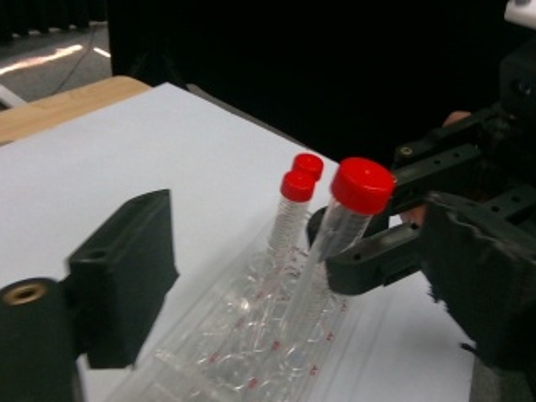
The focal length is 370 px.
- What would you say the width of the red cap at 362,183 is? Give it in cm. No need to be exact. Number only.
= 2
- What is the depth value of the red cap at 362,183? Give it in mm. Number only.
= 124
